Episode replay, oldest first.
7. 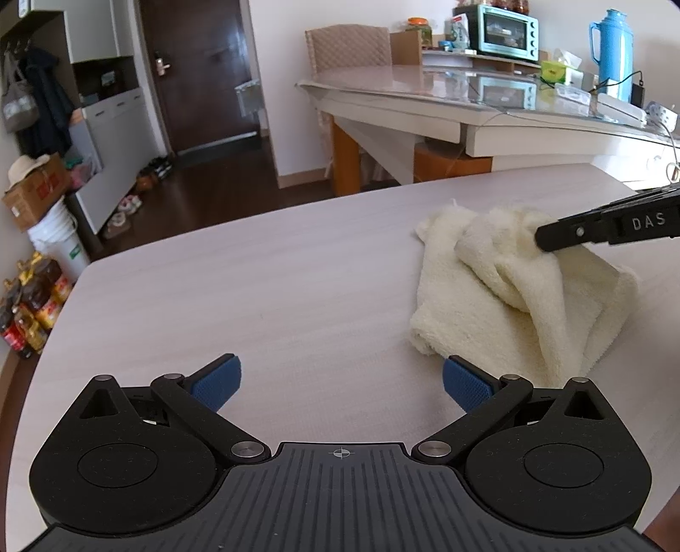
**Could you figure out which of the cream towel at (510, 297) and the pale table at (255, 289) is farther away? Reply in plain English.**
The pale table, it's more distant.

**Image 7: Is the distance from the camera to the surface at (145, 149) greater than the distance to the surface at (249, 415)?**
yes

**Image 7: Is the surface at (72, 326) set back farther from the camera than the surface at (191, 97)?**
no

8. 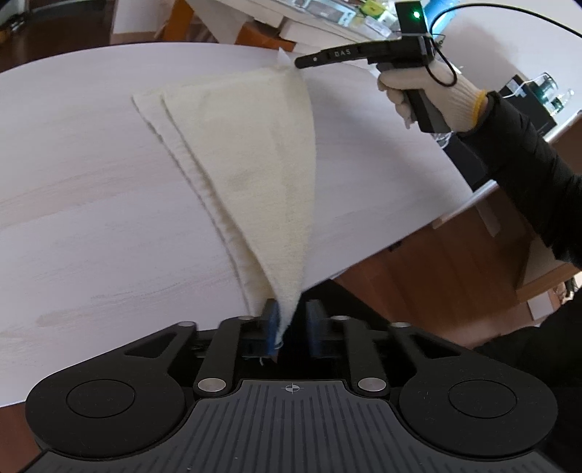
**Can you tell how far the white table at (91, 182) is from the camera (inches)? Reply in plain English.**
Roughly 6.3 inches.

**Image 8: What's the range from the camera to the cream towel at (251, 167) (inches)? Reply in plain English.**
About 9.2 inches from the camera.

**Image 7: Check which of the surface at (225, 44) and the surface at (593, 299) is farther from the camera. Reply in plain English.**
The surface at (225, 44) is further.

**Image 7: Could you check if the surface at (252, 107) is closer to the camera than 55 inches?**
no

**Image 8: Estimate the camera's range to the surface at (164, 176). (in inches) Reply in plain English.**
7.5 inches from the camera.

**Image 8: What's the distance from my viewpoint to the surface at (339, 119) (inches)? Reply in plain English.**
Approximately 13.9 inches.

